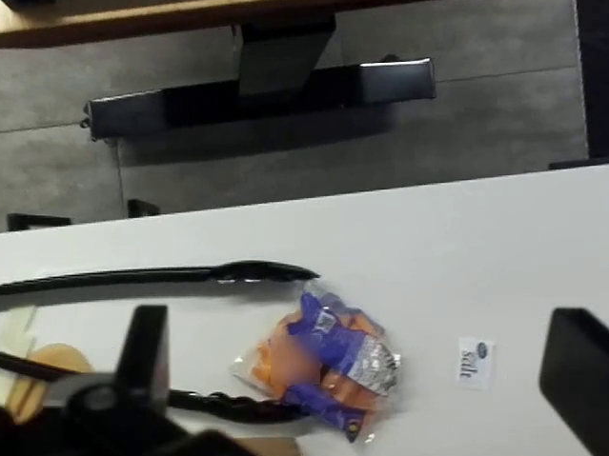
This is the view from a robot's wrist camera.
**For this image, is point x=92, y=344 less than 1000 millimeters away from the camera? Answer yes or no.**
Yes

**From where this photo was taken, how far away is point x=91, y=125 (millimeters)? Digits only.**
1250

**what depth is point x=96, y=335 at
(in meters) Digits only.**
0.508

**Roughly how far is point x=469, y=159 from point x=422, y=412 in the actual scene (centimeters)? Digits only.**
94.8

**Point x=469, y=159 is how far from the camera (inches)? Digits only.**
55.7

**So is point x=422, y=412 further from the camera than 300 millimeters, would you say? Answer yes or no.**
Yes

